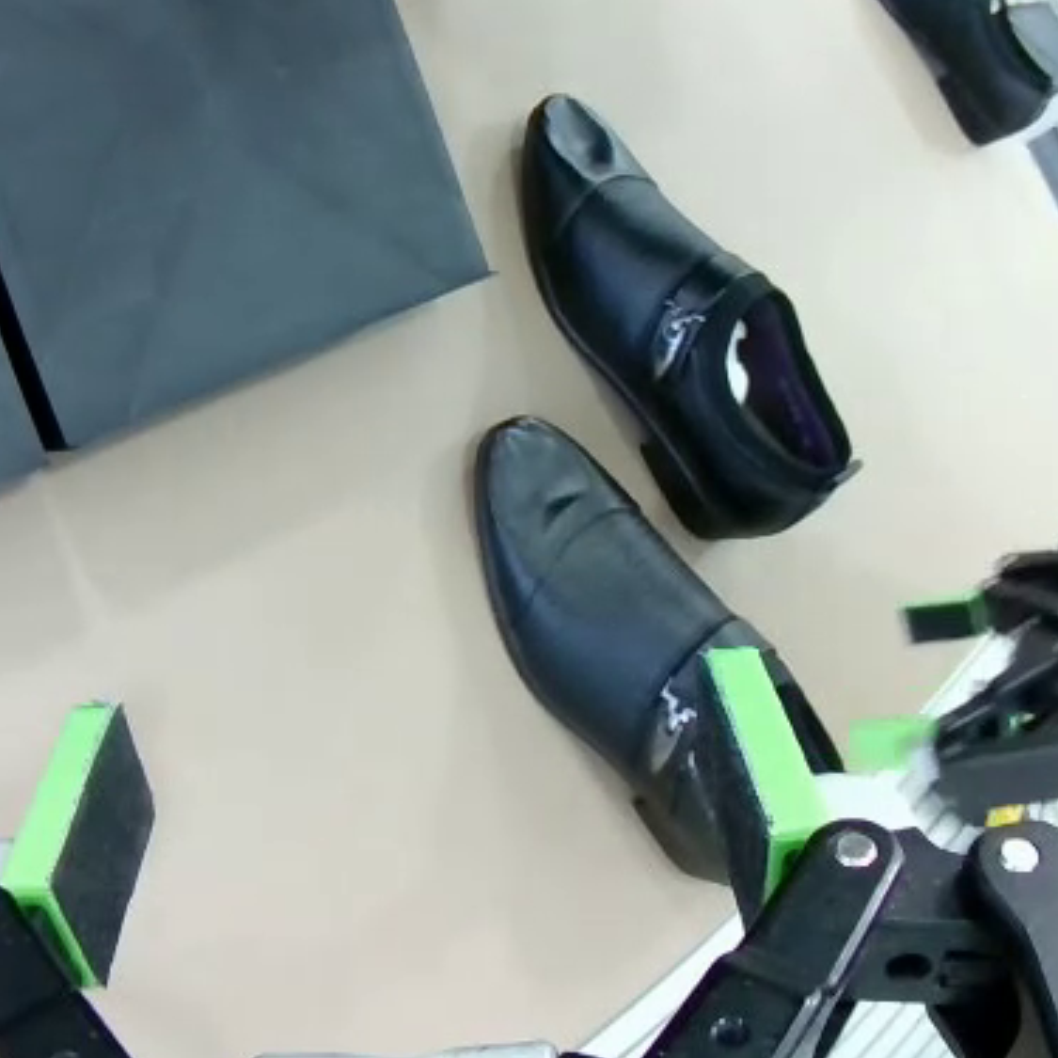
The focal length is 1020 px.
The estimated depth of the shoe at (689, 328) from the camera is 50.1cm.
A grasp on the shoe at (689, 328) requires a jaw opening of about 9.8cm.
